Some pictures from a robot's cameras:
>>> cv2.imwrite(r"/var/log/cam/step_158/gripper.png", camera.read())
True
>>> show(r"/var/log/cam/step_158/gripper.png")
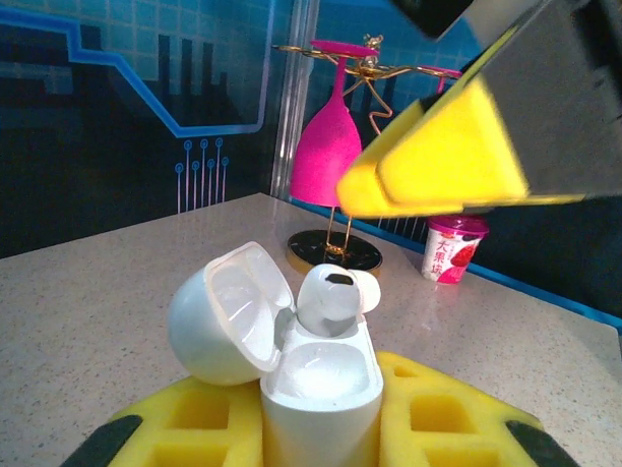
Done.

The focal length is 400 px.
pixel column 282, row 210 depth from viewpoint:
32.8 inches
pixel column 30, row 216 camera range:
20.7 inches
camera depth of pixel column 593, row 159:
4.2 inches
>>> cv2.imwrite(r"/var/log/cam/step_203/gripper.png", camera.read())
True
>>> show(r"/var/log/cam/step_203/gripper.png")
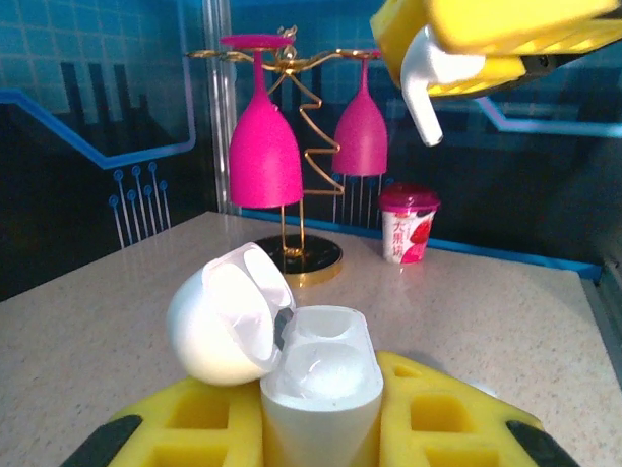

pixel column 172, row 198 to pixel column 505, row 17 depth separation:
27.1 inches
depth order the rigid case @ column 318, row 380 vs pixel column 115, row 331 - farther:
Pixel column 115, row 331
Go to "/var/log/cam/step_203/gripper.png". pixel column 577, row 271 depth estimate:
25.2 inches
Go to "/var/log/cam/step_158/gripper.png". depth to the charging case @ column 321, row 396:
2.5 inches
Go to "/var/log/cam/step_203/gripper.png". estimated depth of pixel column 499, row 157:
25.5 inches
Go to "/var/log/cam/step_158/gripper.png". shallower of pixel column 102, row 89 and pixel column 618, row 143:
Pixel column 618, row 143
